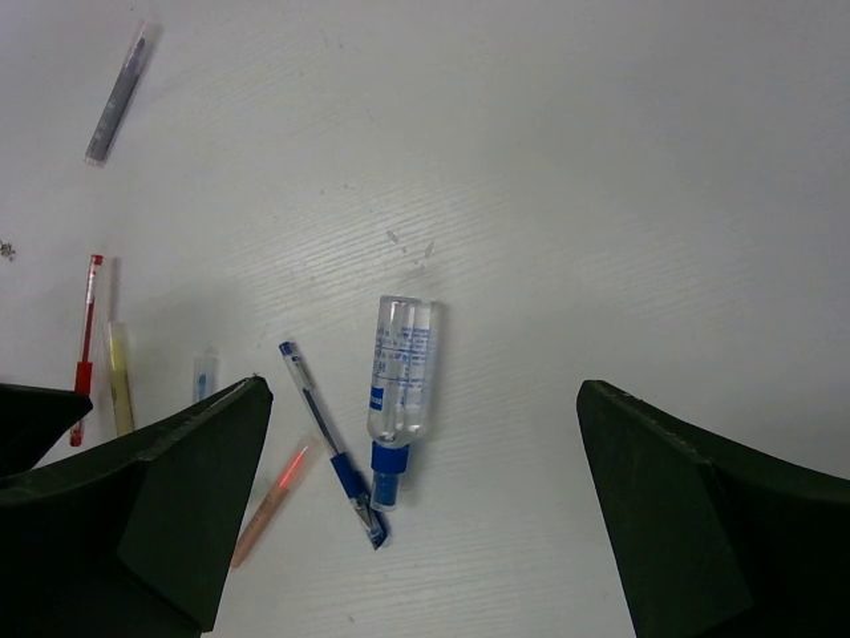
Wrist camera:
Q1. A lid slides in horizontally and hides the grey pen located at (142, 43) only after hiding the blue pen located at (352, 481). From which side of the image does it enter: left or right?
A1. right

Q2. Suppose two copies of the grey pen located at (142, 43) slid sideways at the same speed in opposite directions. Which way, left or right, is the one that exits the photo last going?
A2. right

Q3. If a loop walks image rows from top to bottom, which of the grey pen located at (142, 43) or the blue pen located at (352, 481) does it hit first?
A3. the grey pen

